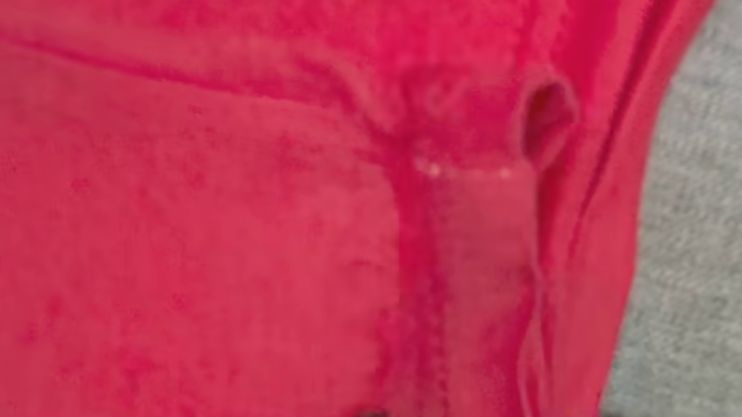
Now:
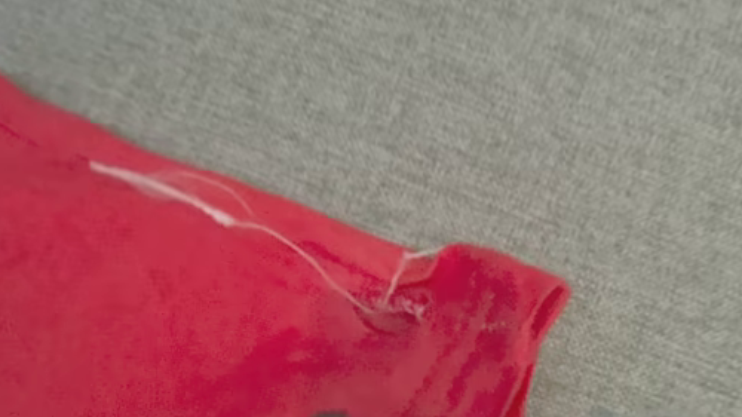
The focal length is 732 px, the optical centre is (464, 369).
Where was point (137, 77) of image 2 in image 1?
out of view
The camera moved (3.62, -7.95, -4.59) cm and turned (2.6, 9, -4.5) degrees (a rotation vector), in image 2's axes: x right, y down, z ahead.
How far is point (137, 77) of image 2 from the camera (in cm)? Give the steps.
In image 1: out of view, so can't triangulate
Depth by eye ≈ 13.9 cm
